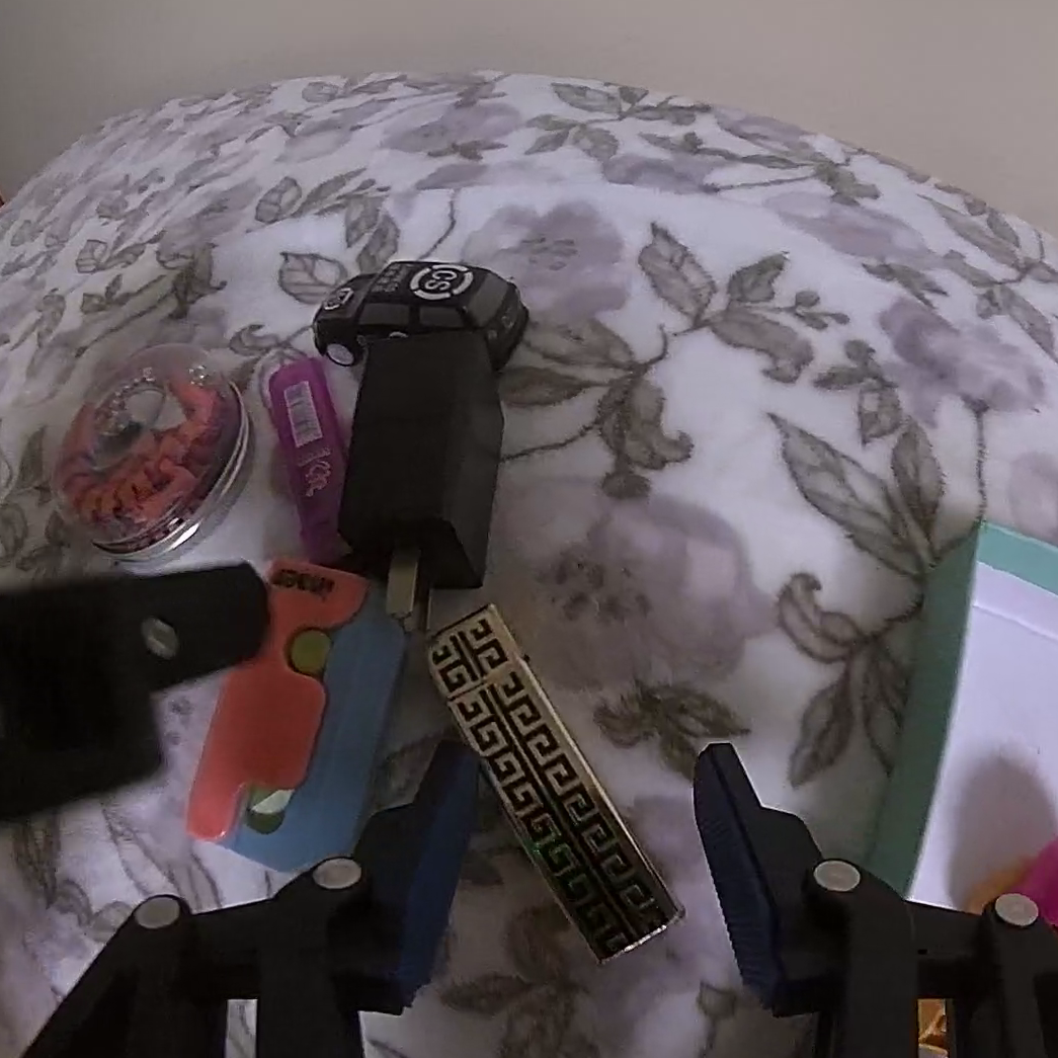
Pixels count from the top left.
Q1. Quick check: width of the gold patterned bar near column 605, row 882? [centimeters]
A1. Roughly 2.0 centimeters.

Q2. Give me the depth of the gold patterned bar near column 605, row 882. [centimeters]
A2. Its depth is about 11.5 centimeters.

